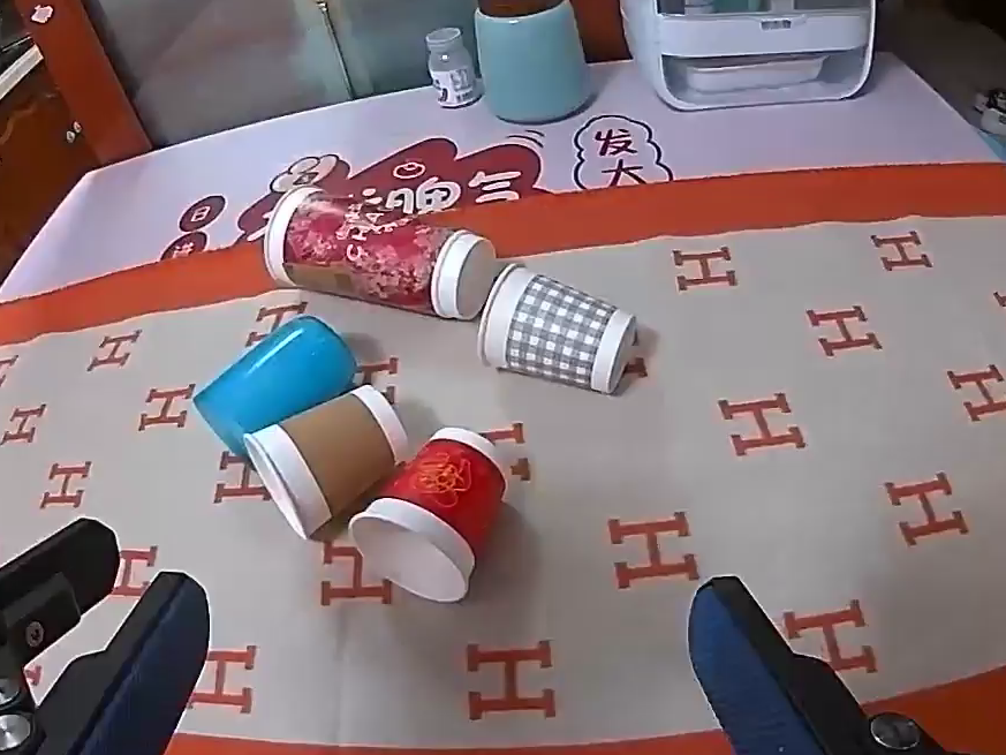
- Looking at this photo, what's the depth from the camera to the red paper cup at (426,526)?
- 346 millimeters or so.
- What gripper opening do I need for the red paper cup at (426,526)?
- 60 millimeters, roughly.
